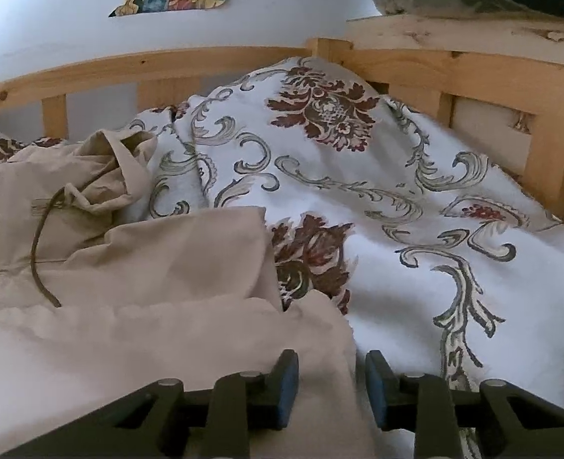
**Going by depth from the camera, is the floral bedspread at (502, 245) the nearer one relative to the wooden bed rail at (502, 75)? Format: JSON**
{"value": true}

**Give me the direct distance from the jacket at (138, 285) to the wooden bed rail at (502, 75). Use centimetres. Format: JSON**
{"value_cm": 38.0}

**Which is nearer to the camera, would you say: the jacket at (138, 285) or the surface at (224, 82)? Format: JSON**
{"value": "jacket at (138, 285)"}

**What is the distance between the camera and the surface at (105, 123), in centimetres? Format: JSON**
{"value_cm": 60.8}

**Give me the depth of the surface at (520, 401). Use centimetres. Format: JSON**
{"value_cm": 6.7}

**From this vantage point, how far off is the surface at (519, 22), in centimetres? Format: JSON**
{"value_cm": 28.6}

